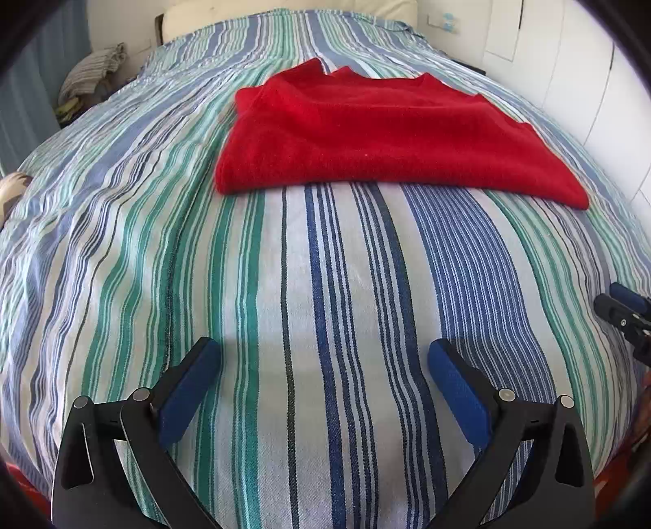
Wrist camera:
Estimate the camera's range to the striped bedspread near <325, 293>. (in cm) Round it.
About 11 centimetres.
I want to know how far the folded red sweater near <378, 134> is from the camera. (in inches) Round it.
About 6 inches.
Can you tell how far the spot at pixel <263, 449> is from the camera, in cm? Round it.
About 7 centimetres.
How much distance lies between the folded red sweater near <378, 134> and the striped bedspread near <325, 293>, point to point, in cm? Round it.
About 13 centimetres.
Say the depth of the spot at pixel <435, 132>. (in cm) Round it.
About 16 centimetres.
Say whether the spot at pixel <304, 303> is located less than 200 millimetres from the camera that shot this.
Yes.
